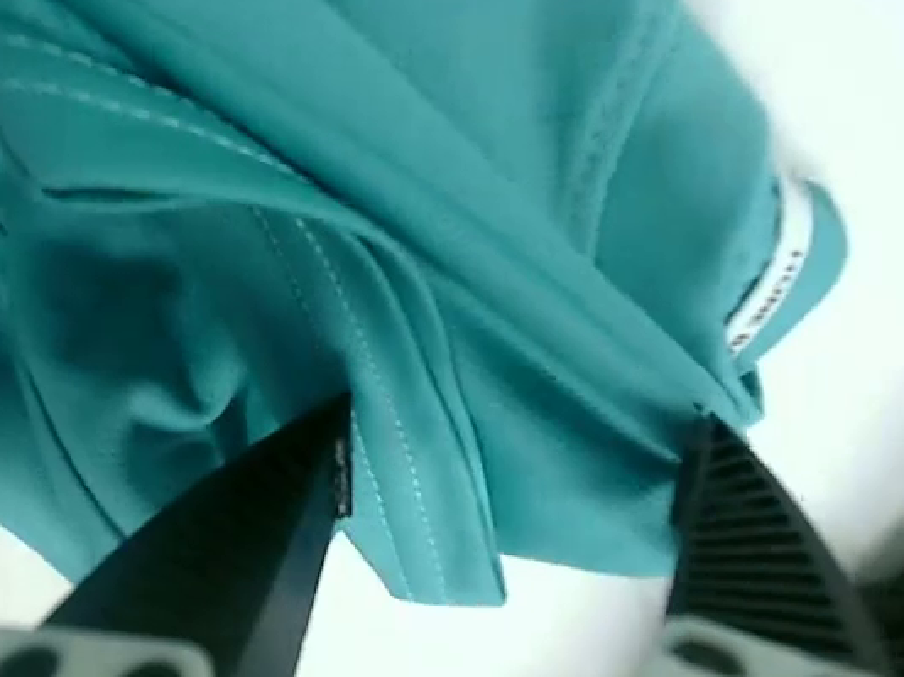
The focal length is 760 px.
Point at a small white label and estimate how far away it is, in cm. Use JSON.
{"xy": [773, 287], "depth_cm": 13.1}
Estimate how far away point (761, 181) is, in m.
0.123
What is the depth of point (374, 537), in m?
0.142
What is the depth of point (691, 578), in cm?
8.7
